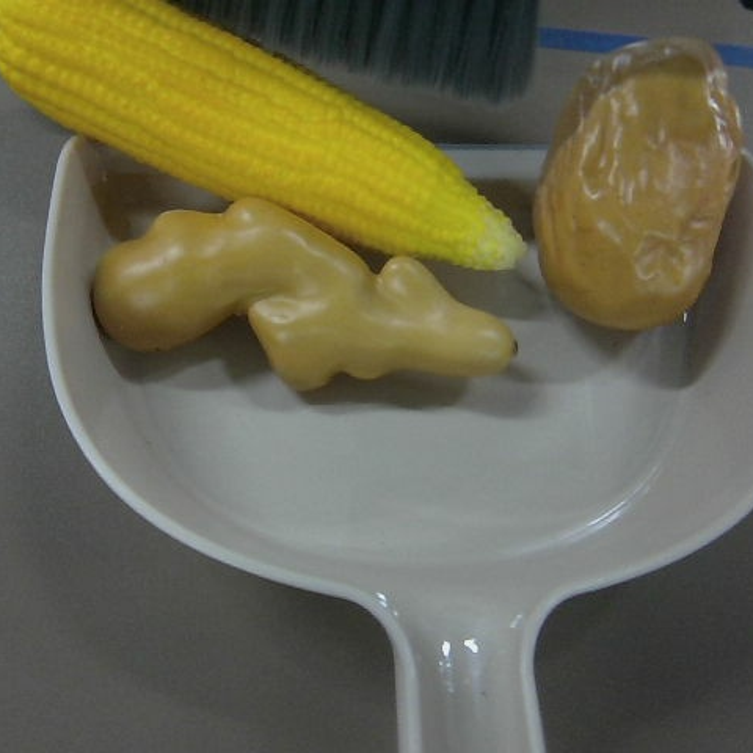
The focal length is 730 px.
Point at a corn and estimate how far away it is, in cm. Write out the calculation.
Location: (138, 77)
Edges: (202, 187), (264, 50)
Span in the image = √((264 - 202)² + (187 - 50)²) = 150 px
Actual span ≈ 4.7 cm
Depth = focal length · actual span / span in the image = 730 · 4.7 / 150 = 22.9 cm
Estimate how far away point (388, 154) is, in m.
0.223
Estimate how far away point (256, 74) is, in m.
0.228
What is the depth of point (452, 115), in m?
0.282
